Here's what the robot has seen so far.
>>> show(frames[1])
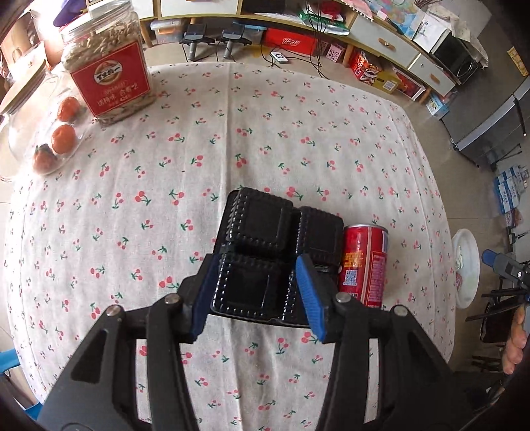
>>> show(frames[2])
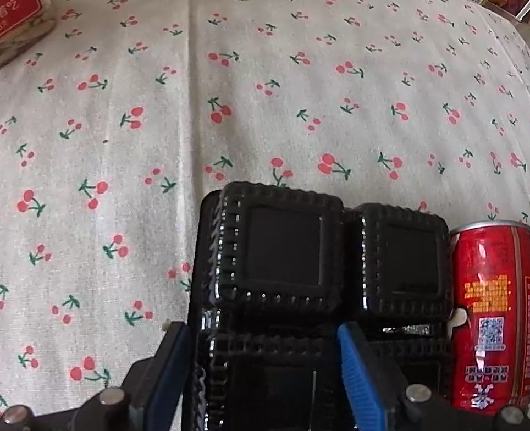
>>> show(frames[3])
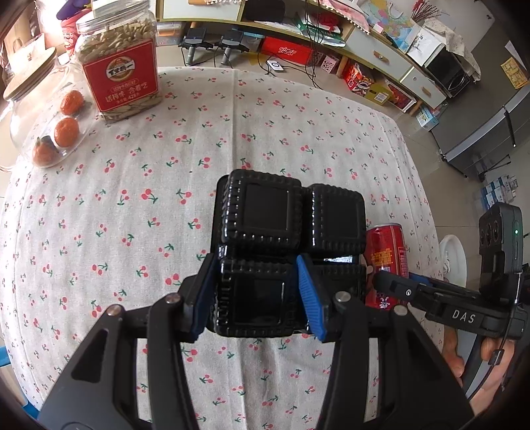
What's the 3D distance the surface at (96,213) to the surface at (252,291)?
Looks like 17.6 centimetres.
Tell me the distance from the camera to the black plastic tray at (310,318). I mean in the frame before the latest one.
That's 11.1 centimetres.
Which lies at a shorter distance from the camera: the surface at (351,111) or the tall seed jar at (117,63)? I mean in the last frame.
The tall seed jar at (117,63) is nearer the lens.
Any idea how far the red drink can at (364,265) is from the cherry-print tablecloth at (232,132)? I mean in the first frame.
They're about 19.3 centimetres apart.
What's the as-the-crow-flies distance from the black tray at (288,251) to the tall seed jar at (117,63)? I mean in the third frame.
Around 23.9 centimetres.
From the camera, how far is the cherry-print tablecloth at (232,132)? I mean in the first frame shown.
Looks like 22.0 centimetres.
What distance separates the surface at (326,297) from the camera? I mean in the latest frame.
About 7.6 centimetres from the camera.
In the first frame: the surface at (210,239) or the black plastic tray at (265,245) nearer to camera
Going with the black plastic tray at (265,245).
